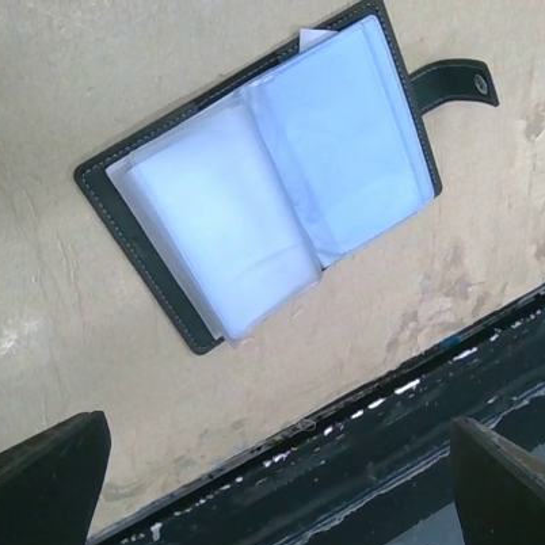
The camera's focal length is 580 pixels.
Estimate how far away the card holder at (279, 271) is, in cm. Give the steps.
Physical size ≈ 17.7 cm
Edge pixels: (136, 267), (436, 62)
Size in pixels = √((436 - 136)² + (267 - 62)²) = 363 px
Distance = focal length · physical size / size in pixels = 580 · 17.7 / 363 = 28.3 cm
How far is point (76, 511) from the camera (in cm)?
12.6
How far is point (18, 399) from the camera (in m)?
0.259
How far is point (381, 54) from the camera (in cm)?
26.2
